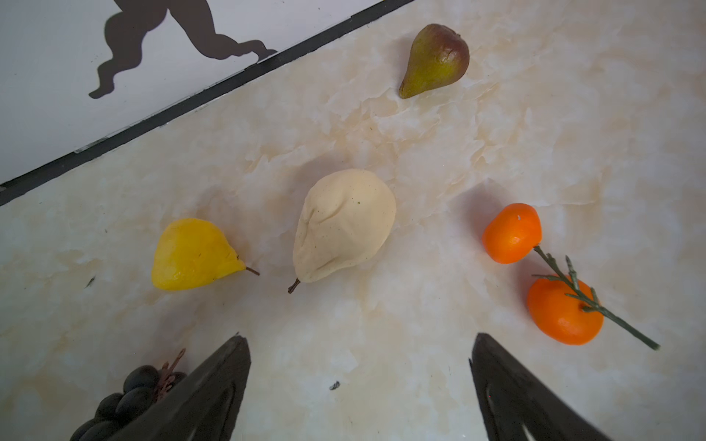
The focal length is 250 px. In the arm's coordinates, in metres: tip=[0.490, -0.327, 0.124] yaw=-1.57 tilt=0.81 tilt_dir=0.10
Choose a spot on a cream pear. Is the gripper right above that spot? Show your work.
Cream pear: pixel (344, 225)
Going straight down, the gripper lands at: (369, 326)
Gap right in the picture ≈ -0.012 m
Gap up in the picture ≈ 0.061 m
Picture right, in the arm's axes = (cos(yaw), sin(yaw)) = (cos(-1.57), sin(-1.57)) = (0.001, -1.000)
Picture up, in the arm's axes = (-sin(yaw), cos(yaw)) = (1.000, 0.001)
Move = gap right × picture right + gap up × picture up = -0.012 × (0.001, -1.000) + 0.061 × (1.000, 0.001) = (0.061, 0.012) m
Goal = tip + move = (0.490, -0.327) + (0.061, 0.012) = (0.551, -0.315) m
Distance to move = √(0.061² + 0.012²) = 0.062 m
Lined up (within 0.02 m)? 0.062 ≥ 0.02, so no
